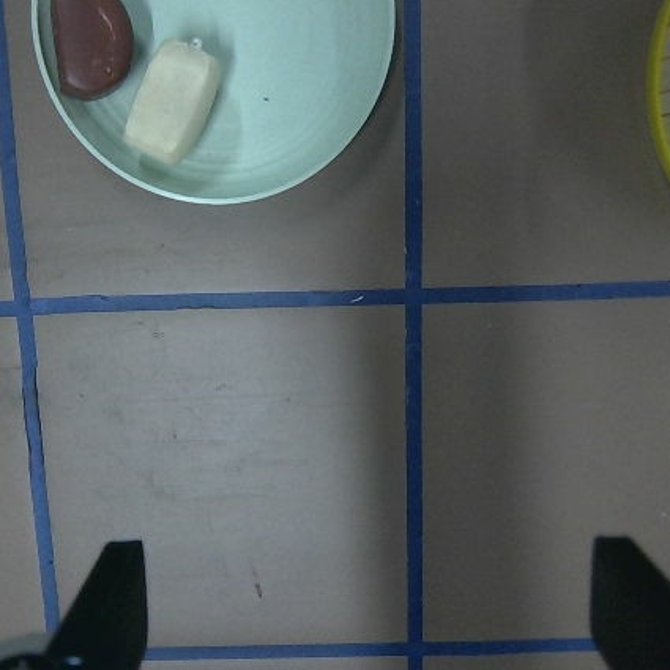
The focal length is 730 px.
Where should a text box go to avoid covering the cream bun at (x=175, y=100), right or left?
right
Trimming one side off the image so that the cream bun at (x=175, y=100) is cut out, which side goes, the right or left?
left
Suppose the planner flips the frame vertically. Which side, left or right, holds the brown bun at (x=90, y=33)?
left
